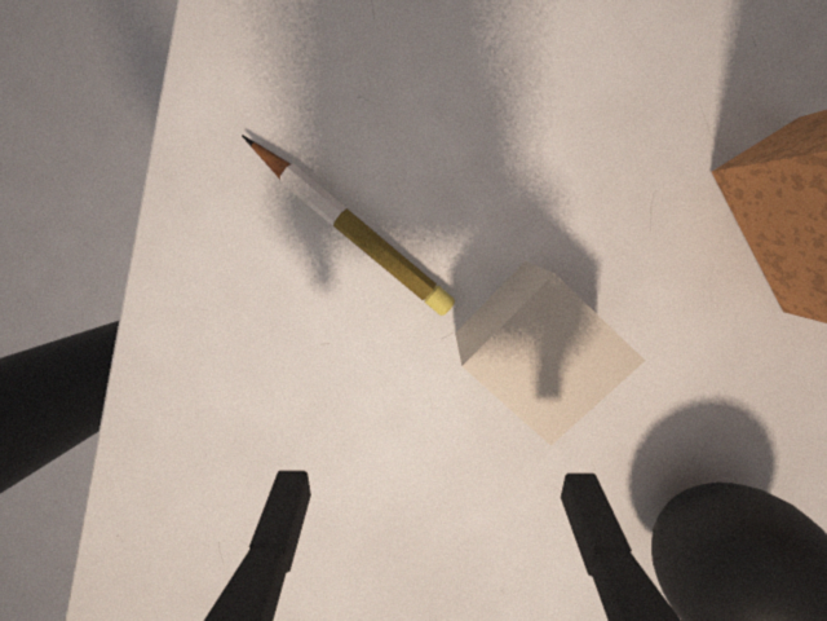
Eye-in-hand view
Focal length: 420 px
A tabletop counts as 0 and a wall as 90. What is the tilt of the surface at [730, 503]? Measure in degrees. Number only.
89
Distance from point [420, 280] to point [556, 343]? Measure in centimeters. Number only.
5
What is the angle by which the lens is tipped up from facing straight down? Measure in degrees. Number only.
12
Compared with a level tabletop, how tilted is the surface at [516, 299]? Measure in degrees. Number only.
90
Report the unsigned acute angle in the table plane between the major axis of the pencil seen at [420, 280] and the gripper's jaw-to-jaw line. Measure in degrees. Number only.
40
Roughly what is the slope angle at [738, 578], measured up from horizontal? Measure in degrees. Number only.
50
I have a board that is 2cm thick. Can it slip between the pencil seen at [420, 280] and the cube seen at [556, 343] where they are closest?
nope
